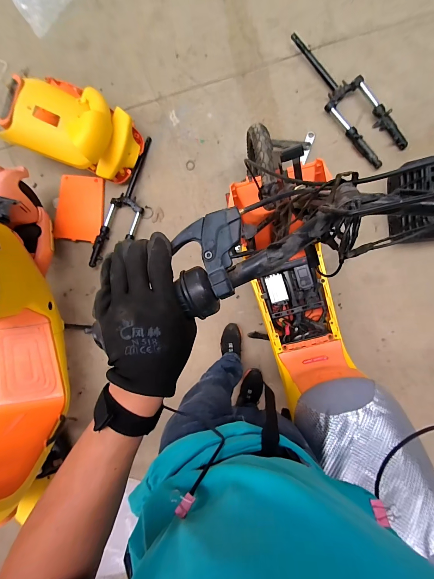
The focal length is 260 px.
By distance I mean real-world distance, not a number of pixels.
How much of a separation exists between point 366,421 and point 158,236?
56.8 centimetres

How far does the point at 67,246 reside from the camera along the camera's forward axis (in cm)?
133.0

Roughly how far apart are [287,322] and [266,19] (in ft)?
4.67

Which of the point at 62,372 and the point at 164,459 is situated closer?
the point at 164,459

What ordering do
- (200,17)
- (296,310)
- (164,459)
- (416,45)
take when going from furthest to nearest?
1. (200,17)
2. (416,45)
3. (296,310)
4. (164,459)

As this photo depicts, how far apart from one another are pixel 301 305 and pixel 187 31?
1435mm

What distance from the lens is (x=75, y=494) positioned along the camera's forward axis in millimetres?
235

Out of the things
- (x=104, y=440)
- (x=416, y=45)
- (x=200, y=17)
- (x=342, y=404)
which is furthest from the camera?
(x=200, y=17)

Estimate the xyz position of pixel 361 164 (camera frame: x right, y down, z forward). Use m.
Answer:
(0.652, -0.560, 1.174)

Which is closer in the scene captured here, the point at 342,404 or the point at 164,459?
the point at 164,459

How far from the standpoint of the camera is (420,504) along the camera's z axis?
0.51 m

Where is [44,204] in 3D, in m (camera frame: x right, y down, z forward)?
(-0.923, -0.454, 1.401)

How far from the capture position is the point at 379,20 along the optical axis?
3.818ft

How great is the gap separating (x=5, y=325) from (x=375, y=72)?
1.94 metres

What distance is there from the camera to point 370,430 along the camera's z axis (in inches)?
21.26

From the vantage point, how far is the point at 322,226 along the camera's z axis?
0.932 feet

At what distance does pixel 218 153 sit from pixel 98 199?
65.0 cm

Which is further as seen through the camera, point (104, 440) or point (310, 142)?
point (310, 142)

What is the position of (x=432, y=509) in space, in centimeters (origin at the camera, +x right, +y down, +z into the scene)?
(41.7, 42.5, 50.6)

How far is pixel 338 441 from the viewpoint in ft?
1.81

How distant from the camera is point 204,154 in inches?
49.77

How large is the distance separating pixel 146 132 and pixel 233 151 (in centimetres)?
44.7

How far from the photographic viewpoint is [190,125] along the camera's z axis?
1.28 meters
